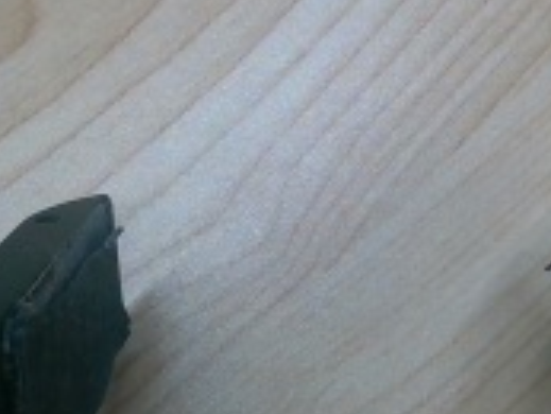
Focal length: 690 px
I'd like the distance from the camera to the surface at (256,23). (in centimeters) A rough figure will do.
14 centimetres
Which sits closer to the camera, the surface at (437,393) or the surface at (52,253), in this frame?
the surface at (52,253)
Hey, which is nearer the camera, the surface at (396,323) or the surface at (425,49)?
the surface at (396,323)
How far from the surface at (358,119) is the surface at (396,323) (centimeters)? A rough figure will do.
4 centimetres
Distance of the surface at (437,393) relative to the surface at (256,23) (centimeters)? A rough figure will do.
8 centimetres
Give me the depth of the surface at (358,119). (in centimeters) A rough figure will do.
12 centimetres
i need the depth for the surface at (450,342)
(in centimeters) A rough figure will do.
10 centimetres
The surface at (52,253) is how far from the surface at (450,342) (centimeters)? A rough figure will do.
6 centimetres
